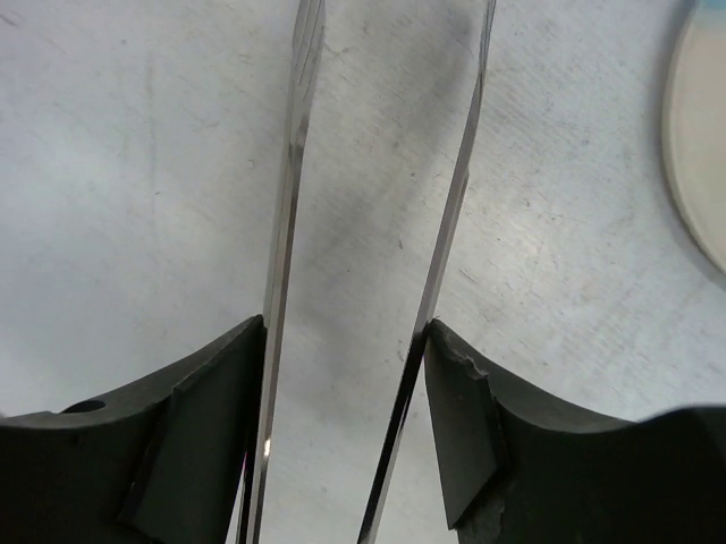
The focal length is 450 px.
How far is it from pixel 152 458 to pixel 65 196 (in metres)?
0.198

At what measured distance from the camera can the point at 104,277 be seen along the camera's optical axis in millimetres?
223

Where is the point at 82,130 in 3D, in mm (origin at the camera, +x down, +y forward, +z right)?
(-71, 211, -135)

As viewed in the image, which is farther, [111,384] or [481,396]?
[111,384]

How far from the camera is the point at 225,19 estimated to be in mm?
201

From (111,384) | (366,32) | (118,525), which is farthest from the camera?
(111,384)

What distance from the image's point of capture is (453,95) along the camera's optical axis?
0.206m

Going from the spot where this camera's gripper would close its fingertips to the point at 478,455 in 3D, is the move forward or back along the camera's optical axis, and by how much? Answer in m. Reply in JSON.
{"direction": "back", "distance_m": 0.069}

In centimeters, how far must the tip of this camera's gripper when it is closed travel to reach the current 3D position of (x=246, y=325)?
3.3

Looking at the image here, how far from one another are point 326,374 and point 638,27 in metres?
0.221

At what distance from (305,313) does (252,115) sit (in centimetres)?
9.9

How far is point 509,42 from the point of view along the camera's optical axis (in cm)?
20.2

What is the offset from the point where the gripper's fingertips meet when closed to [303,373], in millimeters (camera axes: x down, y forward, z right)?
(33, 82, -25)

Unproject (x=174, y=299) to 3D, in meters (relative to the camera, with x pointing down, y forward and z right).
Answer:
(0.011, 0.225, -0.096)

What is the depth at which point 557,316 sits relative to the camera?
0.735ft

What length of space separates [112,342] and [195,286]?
0.055 m

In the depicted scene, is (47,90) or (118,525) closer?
(118,525)

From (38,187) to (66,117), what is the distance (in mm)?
38

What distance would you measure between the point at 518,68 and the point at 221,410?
0.635 ft

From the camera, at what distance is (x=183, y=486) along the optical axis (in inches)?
3.20

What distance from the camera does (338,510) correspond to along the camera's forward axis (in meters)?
0.245

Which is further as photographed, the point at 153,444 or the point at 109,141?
the point at 109,141

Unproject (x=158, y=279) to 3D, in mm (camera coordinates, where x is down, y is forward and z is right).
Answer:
(0, 223, -103)

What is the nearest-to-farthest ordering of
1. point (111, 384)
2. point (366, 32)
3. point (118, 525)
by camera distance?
point (118, 525), point (366, 32), point (111, 384)

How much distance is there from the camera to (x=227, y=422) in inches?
4.15

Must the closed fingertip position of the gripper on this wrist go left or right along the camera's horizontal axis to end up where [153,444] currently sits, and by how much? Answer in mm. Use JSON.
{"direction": "left", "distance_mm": 27}

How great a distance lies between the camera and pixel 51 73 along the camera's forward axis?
0.206 m
